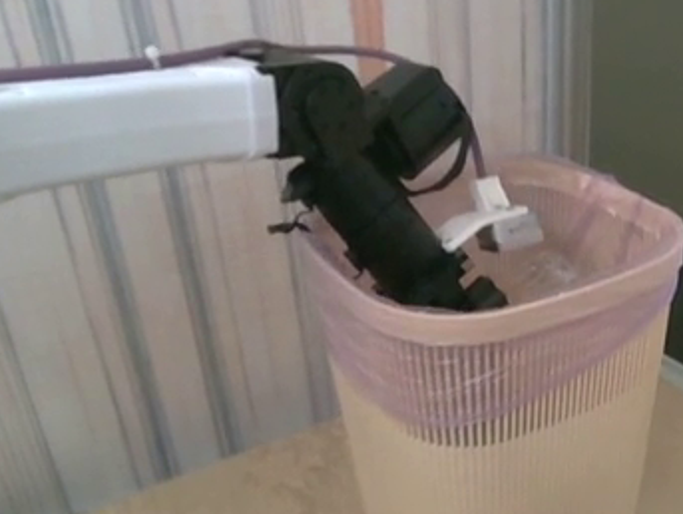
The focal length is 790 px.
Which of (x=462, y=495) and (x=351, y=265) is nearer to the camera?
(x=462, y=495)

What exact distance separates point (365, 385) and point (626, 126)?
246.1cm

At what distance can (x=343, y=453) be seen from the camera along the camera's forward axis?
82.4 centimetres

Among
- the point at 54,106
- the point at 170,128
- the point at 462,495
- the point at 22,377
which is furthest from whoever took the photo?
the point at 22,377

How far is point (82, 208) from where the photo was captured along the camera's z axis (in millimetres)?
764

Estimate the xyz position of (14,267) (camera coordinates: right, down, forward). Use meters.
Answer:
(-0.298, 0.011, 0.757)

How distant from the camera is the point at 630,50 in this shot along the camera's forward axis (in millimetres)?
2604

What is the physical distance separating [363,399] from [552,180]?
10.19 inches

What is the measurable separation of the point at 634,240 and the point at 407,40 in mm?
371

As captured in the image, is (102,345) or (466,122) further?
(102,345)

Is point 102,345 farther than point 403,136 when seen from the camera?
Yes

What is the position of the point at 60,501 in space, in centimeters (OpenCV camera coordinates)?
(-29.4, 25.8, 85.5)

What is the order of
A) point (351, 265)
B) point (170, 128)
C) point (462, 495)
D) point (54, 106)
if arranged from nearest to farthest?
point (54, 106), point (170, 128), point (462, 495), point (351, 265)

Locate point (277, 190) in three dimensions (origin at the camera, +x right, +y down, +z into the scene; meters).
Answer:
(-0.065, -0.069, 0.838)

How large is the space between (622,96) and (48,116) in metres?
2.603

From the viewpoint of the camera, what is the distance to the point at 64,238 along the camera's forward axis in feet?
2.515

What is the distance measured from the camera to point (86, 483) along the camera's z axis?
860 mm

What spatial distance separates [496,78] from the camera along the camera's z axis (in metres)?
0.898

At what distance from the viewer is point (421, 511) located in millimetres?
547

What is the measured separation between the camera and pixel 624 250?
0.593 metres

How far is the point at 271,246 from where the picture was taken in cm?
85.6

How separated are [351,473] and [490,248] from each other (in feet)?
1.060

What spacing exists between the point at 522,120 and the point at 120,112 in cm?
60.5
